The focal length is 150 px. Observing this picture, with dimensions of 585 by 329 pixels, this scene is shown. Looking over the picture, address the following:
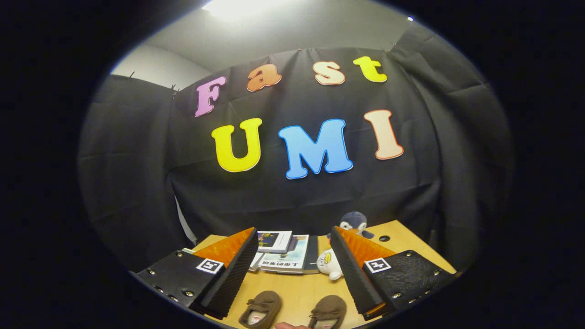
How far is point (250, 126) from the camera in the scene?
78.2 centimetres

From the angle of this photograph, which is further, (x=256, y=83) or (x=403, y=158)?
(x=256, y=83)

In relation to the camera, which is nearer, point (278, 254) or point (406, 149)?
point (278, 254)

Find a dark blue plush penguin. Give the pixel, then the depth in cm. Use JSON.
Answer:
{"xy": [354, 222], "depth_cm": 45.7}

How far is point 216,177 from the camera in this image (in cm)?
81.5

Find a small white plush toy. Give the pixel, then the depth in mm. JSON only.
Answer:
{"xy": [330, 264], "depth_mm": 373}

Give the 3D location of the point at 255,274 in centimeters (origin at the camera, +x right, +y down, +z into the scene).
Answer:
(-16.4, 46.3, 43.0)

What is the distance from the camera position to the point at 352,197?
707 millimetres

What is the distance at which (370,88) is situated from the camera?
65.9cm

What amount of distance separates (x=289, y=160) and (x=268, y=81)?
0.594m

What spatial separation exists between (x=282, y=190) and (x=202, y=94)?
1.032 metres

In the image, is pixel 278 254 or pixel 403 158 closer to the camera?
pixel 278 254

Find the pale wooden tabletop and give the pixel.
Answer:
(297,288)

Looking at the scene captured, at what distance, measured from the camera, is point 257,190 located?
0.785 metres

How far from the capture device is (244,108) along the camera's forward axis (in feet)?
2.589

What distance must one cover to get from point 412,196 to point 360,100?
65.6cm

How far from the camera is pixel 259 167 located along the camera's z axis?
2.551 ft

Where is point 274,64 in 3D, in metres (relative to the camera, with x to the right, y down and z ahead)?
(-0.157, -0.806, 0.750)

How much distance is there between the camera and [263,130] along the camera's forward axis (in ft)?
2.540

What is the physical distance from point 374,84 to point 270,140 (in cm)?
71.6
